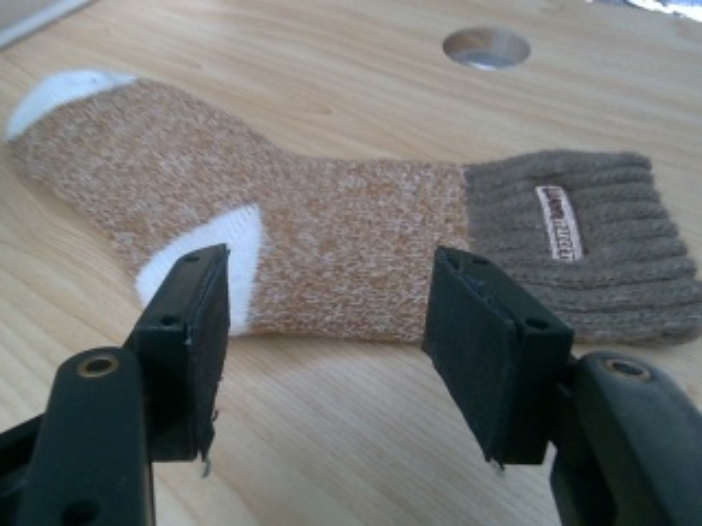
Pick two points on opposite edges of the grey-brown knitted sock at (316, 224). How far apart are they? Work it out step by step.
Physical size ≈ 26.4 cm
Endpoints: (40, 181), (701, 285)
Apparent size = √((701 - 40)² + (285 - 181)²) = 669 px
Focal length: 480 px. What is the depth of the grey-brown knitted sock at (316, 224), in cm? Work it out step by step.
Depth = focal length × physical size / apparent size = 480 × 26.4 / 669 = 18.9 cm
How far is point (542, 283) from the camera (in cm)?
16.1
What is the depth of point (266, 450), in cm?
15.2
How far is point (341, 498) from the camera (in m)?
0.141
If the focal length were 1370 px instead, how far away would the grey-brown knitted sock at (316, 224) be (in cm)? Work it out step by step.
Depth = focal length × physical size / apparent size = 1370 × 26.4 / 669 = 54.1 cm
